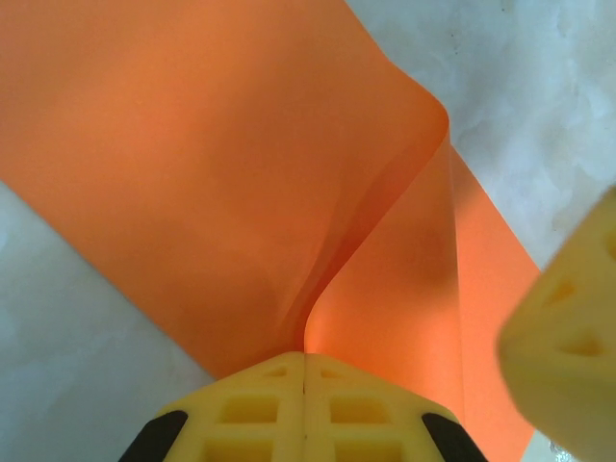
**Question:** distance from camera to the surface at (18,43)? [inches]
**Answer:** 3.0 in

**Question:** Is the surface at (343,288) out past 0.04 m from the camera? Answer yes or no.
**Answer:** Yes

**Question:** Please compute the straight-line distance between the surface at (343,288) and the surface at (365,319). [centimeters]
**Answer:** 1.1 cm

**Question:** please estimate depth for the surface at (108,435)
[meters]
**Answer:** 0.080 m

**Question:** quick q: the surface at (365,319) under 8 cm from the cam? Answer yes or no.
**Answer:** No

